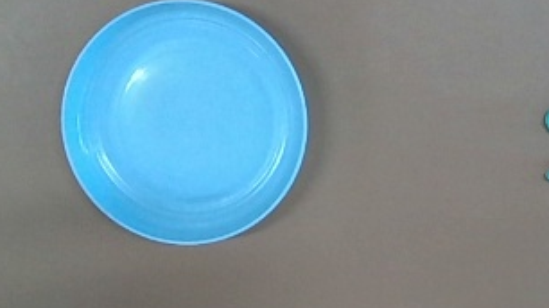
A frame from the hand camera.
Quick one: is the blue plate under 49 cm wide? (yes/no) Yes
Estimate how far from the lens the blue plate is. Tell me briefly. It's 57.3 cm away.
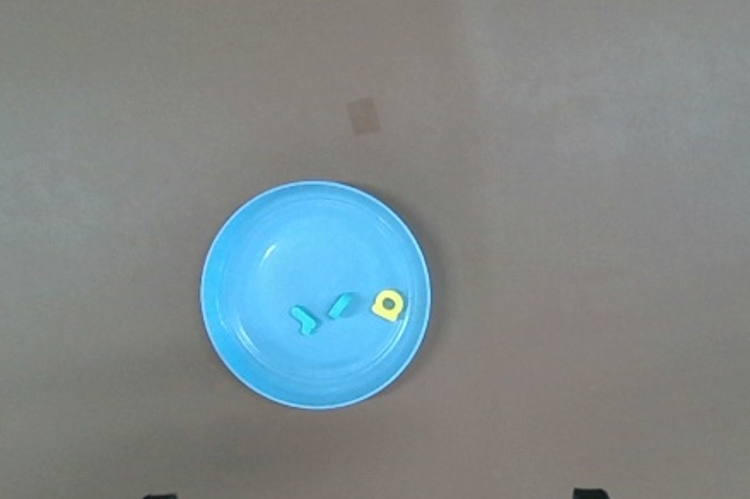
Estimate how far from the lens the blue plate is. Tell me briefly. It's 58.7 cm away.
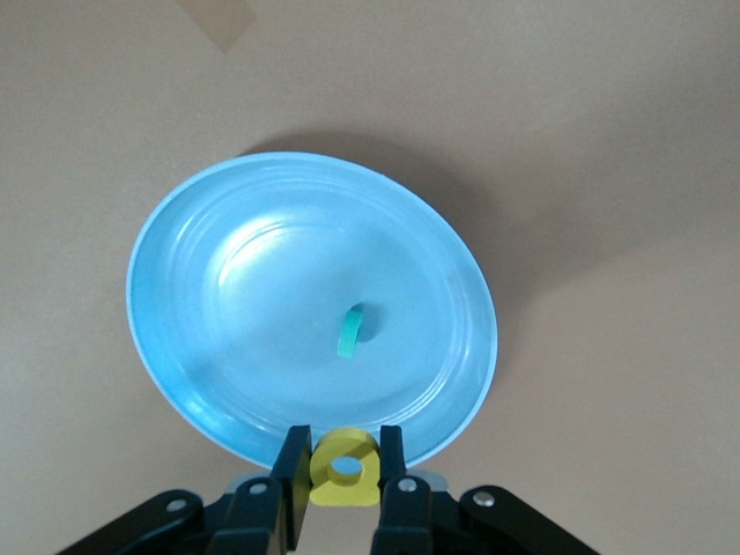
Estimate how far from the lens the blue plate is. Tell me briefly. It's 24.6 cm away.
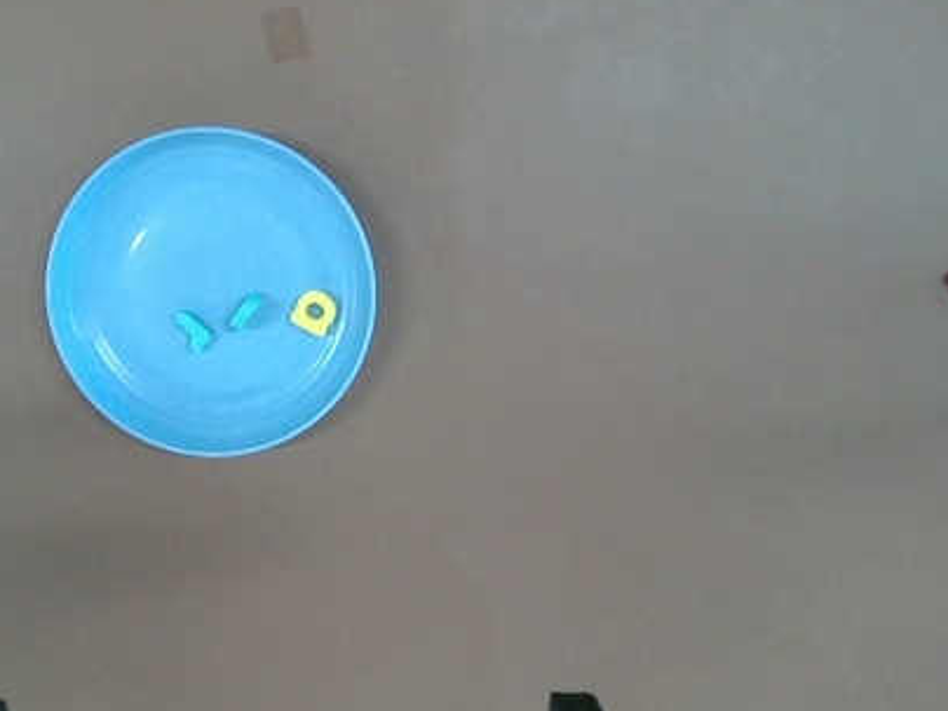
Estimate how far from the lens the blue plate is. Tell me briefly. It's 55.7 cm away.
